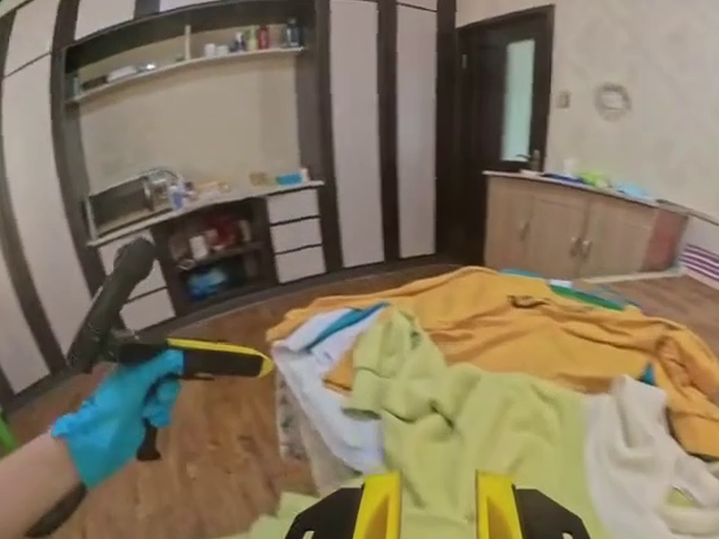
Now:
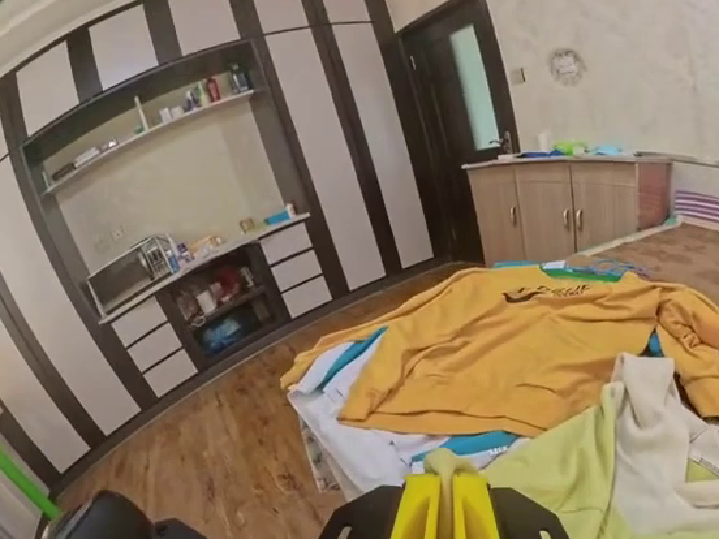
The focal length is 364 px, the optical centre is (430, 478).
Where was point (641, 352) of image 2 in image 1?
[638, 378]
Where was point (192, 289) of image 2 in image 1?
[187, 230]
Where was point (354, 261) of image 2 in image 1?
[355, 239]
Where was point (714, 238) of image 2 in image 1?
[712, 295]
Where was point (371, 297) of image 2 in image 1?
[364, 279]
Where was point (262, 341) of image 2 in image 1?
[245, 299]
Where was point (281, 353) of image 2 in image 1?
[262, 314]
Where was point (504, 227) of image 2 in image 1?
[511, 239]
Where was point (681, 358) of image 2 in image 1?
[672, 394]
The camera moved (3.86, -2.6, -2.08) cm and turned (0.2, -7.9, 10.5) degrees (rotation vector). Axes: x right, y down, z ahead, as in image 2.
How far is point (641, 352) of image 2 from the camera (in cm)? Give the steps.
Match in image 1: (638, 378)
Lens distortion: too large to triangulate
Estimated depth ~ 50.8 cm
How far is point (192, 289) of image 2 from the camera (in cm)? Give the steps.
Match in image 1: (187, 230)
Lens distortion: too large to triangulate
Estimated depth ~ 229.0 cm
